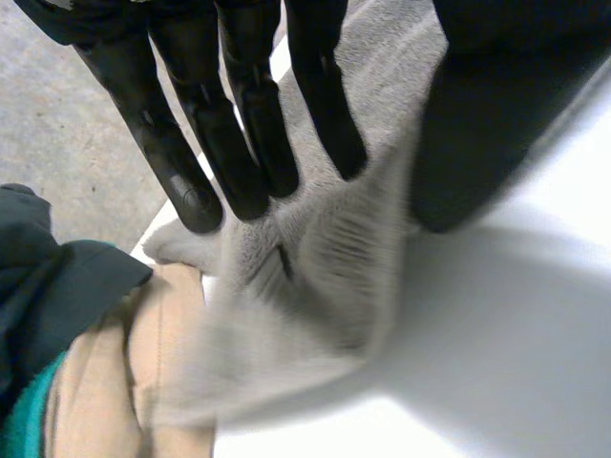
(1) Depth reading at point (167, 272), in centimeters?
Solution: roughly 29.6 cm
(2) Distance of point (158, 384) from the lens, in centimeters?
Solution: roughly 21.0 cm
(3) Looking at this photo, what's the depth of point (79, 184), in centimeters?
Solution: roughly 56.5 cm
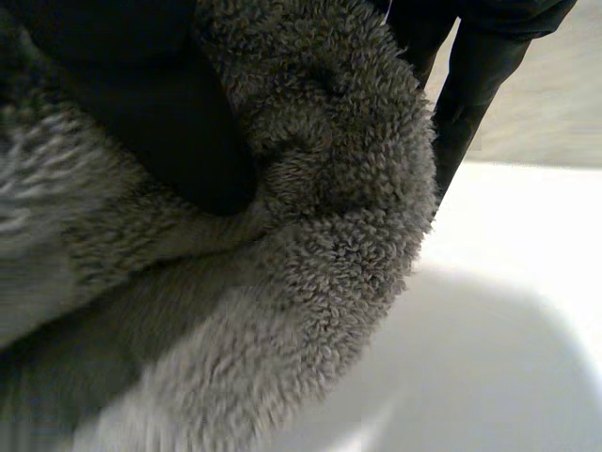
(4) Depth reading at point (513, 101), in centimeters?
Solution: roughly 42.4 cm
(5) Distance of point (451, 204) from the lens, in centimeters?
Solution: roughly 28.0 cm
(6) Looking at this photo, what's the depth of point (562, 117), in centimeters?
Solution: roughly 40.5 cm
